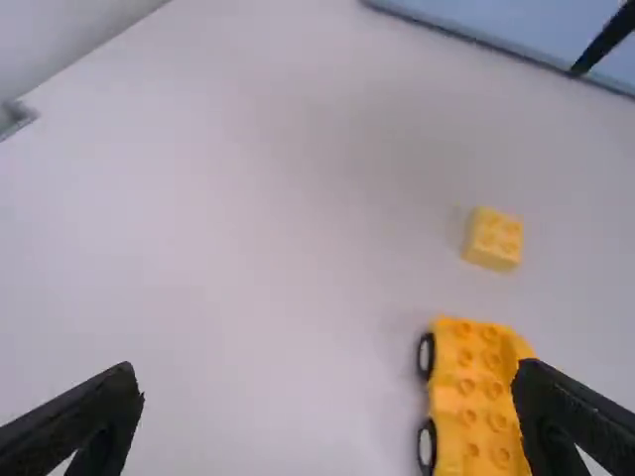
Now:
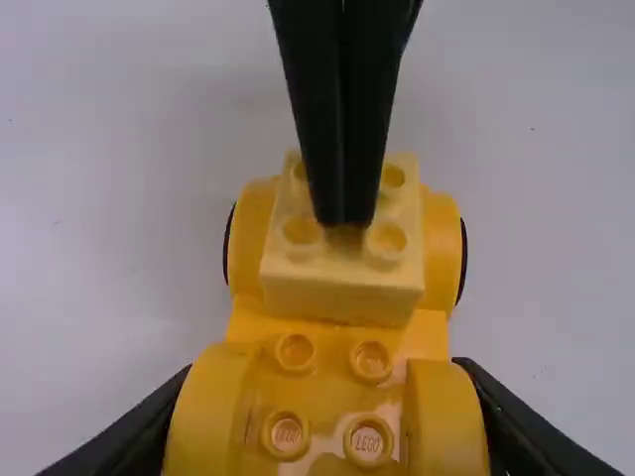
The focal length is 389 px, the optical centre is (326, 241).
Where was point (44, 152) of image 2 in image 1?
[330, 214]
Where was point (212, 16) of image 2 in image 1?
[429, 150]
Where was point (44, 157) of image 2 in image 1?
[331, 217]
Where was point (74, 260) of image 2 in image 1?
[342, 282]
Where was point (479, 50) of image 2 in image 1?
[582, 236]
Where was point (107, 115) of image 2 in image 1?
[363, 202]
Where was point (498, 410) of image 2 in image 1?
on the gripper
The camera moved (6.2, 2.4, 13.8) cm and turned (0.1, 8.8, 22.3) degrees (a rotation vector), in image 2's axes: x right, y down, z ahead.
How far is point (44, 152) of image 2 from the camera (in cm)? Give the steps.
Match in image 1: (330, 214)
Lens distortion: small
Corrected for the turn = (330, 214) rotated by (-0.1, -8.8, -22.3) degrees = (261, 226)
Disparity in x = 261 - 44 = 217 px
Pixels from centre = 261 - 326 = -65 px
Depth = (focal length * move right - pixels from centre * move ahead) / disparity = (389 * 6.2 - (-65) * 13.8) / 217 = (2411.8 - (-897)) / 217 = 3308.8 / 217 = 15.2 cm
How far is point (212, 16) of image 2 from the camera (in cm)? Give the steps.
Match in image 1: (429, 150)
Lens distortion: small
Corrected for the turn = (429, 150) rotated by (-0.1, -8.8, -22.3) degrees = (328, 132)
Disparity in x = 328 - 212 = 116 px
Pixels from centre = 328 - 326 = 2 px
Depth = (focal length * move right - pixels from centre * move ahead) / disparity = (389 * 6.2 - 2 * 13.8) / 116 = (2411.8 - 27.6) / 116 = 2384.2 / 116 = 20.6 cm
